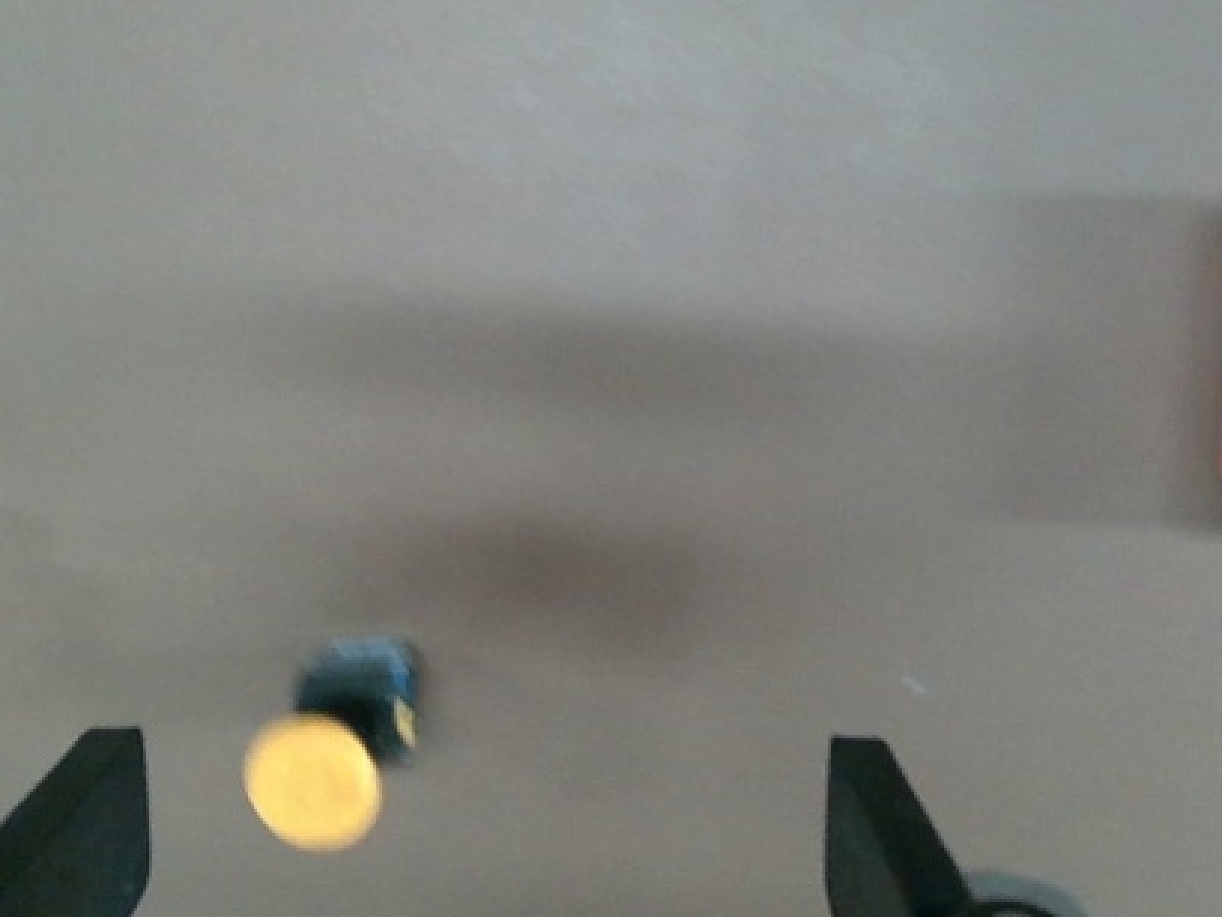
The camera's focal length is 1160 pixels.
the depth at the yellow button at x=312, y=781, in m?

0.336

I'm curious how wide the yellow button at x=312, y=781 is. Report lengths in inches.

1.5

